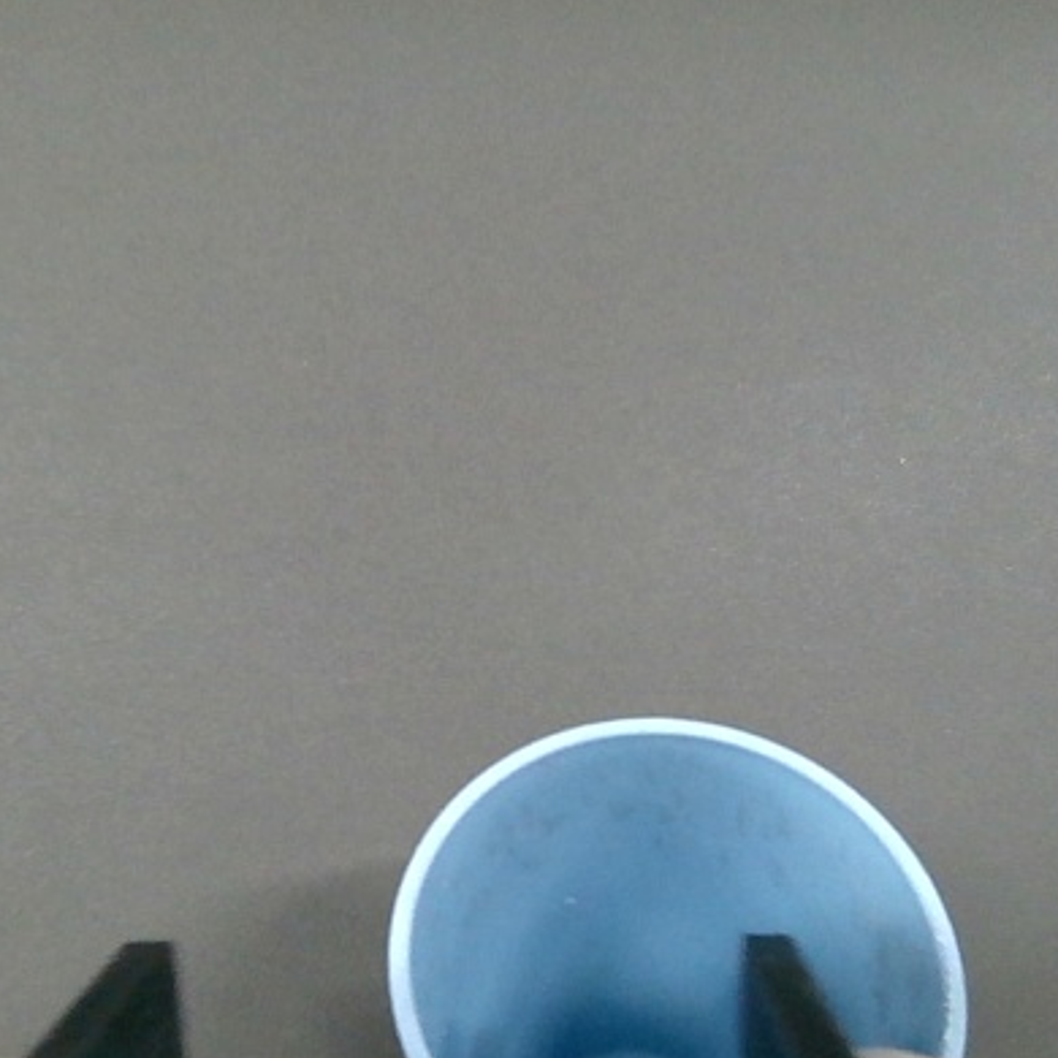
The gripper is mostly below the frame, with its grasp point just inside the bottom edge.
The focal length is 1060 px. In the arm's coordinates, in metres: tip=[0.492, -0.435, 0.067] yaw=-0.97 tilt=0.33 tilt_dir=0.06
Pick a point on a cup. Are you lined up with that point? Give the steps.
Cup: pixel (584, 891)
Where the gripper would land: (462, 1012)
Gap right in the image ≈ 0.023 m
Gap up in the image ≈ 0.017 m
Image right, in the arm's axes = (cos(yaw), sin(yaw)) = (cos(-0.97), sin(-0.97)) = (0.565, -0.825)
Image up, in the arm's axes = (-sin(yaw), cos(yaw)) = (0.825, 0.565)
Move = gap right × image right + gap up × image up = 0.023 × (0.565, -0.825) + 0.017 × (0.825, 0.565) = (0.027, -0.009) m
Goal = tip + move = (0.492, -0.435) + (0.027, -0.009) = (0.519, -0.444) m
Length of the move = √(0.027² + (-0.009)²) = 0.028 m
Lined up (within 0.02 m)? 0.028 ≥ 0.02, so no
